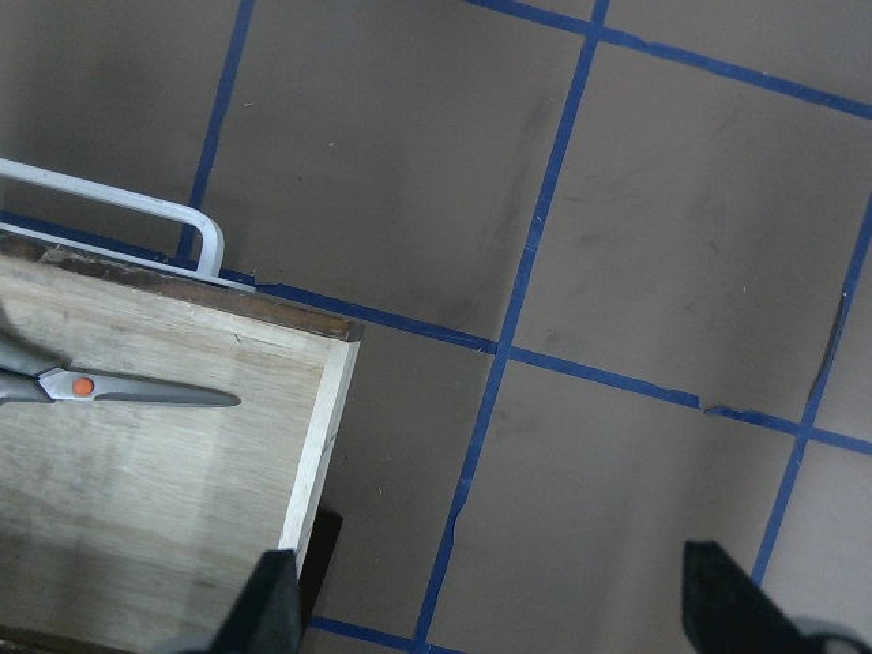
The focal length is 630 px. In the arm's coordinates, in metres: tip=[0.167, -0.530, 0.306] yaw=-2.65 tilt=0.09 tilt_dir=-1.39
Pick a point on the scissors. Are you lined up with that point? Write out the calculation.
Scissors: pixel (34, 375)
Spot straight below the gripper: (448, 398)
Offset right in the image: about -0.223 m
Offset up in the image: about 0.035 m
Image right, in the arm's axes = (cos(yaw), sin(yaw)) = (cos(-2.65), sin(-2.65)) = (-0.882, -0.472)
Image up, in the arm's axes = (-sin(yaw), cos(yaw)) = (0.472, -0.882)
Move = offset right * image right + offset up * image up = -0.223 * (-0.882, -0.472) + 0.035 * (0.472, -0.882) = (0.213, 0.074) m
Target = tip + move = (0.167, -0.530) + (0.213, 0.074) = (0.380, -0.456) m
Distance to move = sqrt(0.213^2 + 0.074^2) = 0.225 m
Lined up (within 0.02 m)? 0.225 >= 0.02, so no
